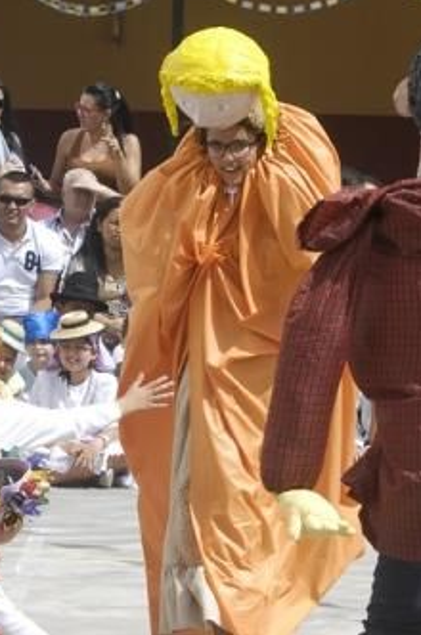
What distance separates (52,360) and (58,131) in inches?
466

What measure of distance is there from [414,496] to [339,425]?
2617 millimetres

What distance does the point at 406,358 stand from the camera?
5578 mm

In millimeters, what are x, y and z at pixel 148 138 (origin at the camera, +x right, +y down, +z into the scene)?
(-579, -1662, 25806)

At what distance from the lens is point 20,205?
14535mm

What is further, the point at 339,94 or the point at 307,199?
the point at 339,94

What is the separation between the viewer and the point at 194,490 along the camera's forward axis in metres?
8.04

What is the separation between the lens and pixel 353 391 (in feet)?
26.1

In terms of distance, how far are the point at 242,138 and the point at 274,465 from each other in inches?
101

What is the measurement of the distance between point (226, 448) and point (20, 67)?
1794cm

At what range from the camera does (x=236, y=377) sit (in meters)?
8.10

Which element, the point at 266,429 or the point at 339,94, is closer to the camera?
the point at 266,429

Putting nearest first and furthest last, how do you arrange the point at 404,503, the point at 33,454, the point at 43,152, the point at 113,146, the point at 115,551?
the point at 404,503 < the point at 33,454 < the point at 115,551 < the point at 113,146 < the point at 43,152

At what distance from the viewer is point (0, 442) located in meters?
8.07

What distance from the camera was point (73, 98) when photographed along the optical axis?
25.7 meters

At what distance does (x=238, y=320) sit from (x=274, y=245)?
0.24m

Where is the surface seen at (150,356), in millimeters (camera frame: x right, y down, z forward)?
(-179, 116, 8226)

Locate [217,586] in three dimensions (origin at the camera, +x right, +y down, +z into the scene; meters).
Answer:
(0.02, 0.77, 7.95)

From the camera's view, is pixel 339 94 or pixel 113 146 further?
pixel 339 94

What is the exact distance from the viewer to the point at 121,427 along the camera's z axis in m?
8.23

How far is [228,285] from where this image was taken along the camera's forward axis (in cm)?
818

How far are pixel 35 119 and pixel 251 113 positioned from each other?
1778cm

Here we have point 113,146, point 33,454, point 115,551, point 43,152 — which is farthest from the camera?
point 43,152
